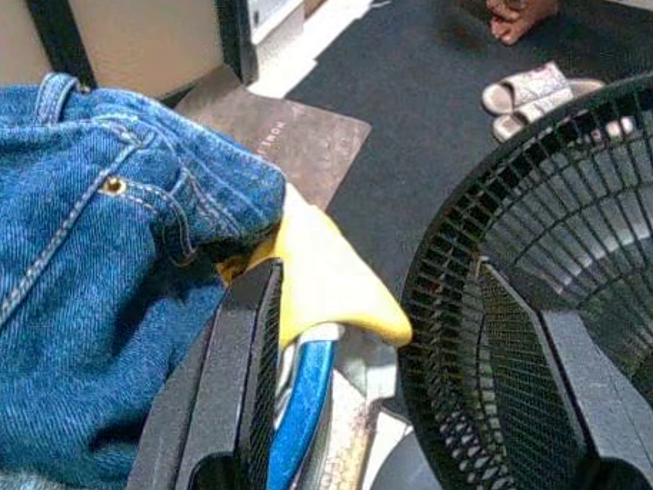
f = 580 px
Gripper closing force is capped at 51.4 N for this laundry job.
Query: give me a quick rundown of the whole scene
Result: Blue denim clothing fills the left side, with a smooth yellow object and a blue curved piece between the gripper jaws. A round black mesh item is on the right. Sandals and part of a bare foot are visible near the top right.
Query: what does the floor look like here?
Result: It's a dark grey floor covering with a brownish mat lying on it.
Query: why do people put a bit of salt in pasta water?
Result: It seasons the pasta as it cooks.
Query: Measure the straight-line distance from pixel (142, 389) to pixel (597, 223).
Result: Approximately 8.8 inches.
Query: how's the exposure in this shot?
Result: Uneven, with harsh blown-out highlights
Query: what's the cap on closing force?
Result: 51.4 N
